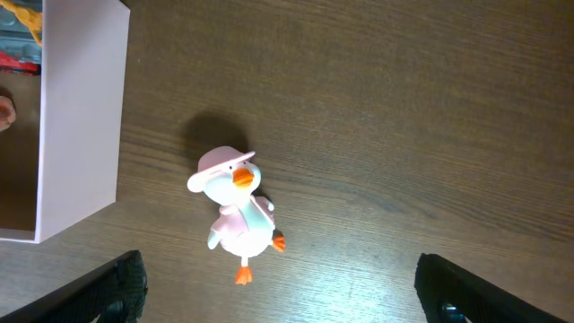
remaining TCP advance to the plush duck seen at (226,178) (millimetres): 145
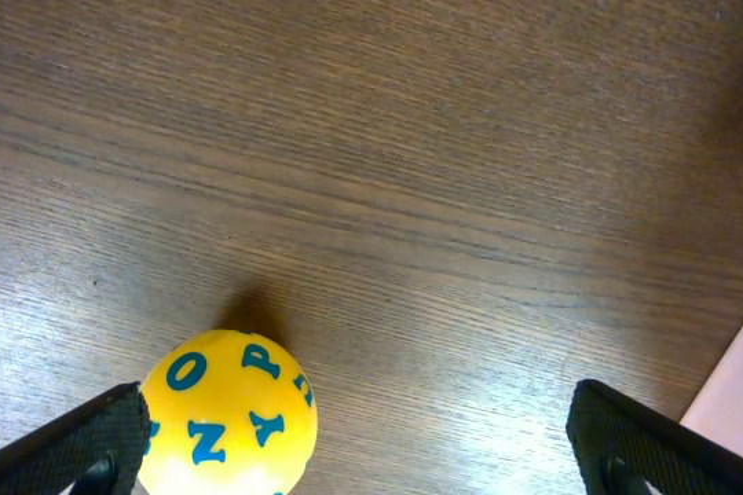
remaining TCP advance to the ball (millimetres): 37
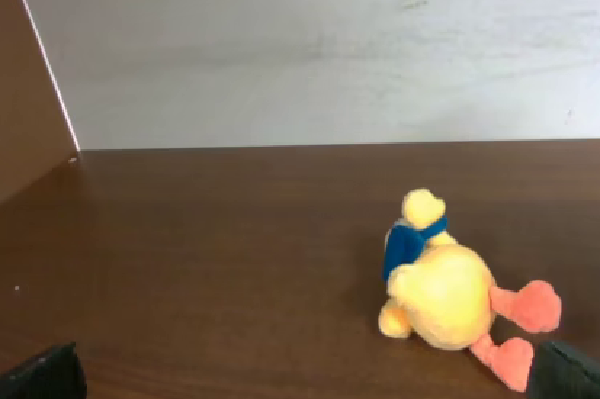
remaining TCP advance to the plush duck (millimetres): 162
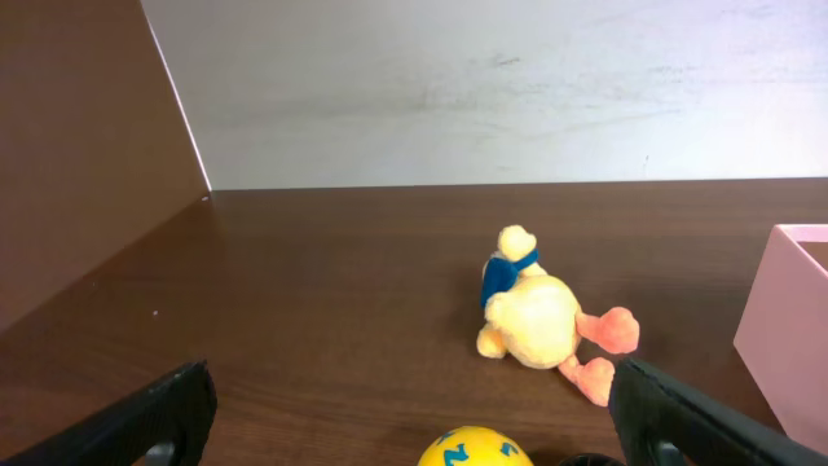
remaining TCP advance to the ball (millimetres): 65
